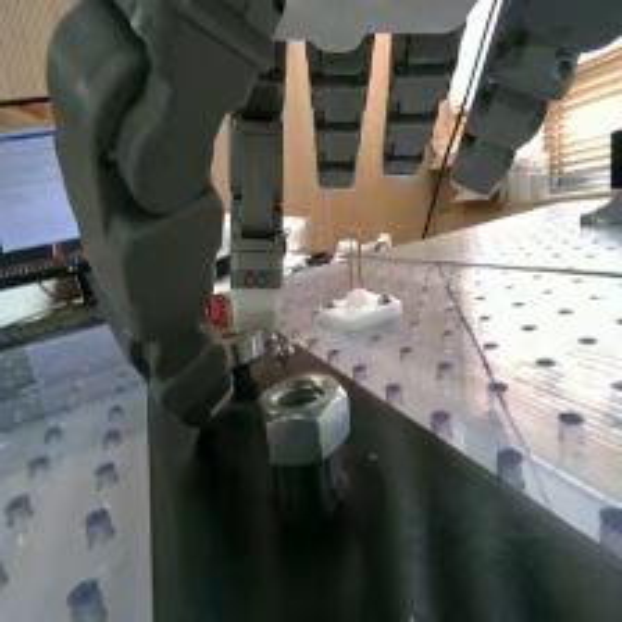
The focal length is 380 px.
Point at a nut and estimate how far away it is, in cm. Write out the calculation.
Location: (306, 415)
Opposite edges: (301, 377), (314, 462)
Size in pixels = √((314 − 301)² + (462 − 377)²) = 86 px
True size ≈ 1.8 cm
Depth = focal length × true size / size in pixels = 380 × 1.8 / 86 = 8.0 cm
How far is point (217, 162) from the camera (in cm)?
241.5
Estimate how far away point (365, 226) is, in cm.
299.8
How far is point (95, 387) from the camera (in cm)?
21.1
